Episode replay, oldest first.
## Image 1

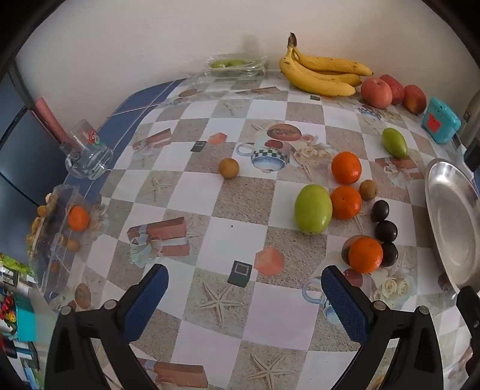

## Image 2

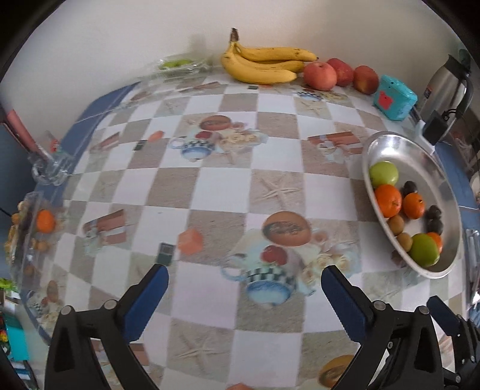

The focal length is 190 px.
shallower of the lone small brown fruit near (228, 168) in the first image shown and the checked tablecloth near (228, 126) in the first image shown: The lone small brown fruit.
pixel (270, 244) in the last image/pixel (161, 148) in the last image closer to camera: Pixel (270, 244) in the last image.
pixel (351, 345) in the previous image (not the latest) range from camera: 12.6 centimeters.
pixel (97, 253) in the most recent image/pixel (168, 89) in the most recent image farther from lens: Pixel (168, 89) in the most recent image.
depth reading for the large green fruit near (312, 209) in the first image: 16.6 centimeters.
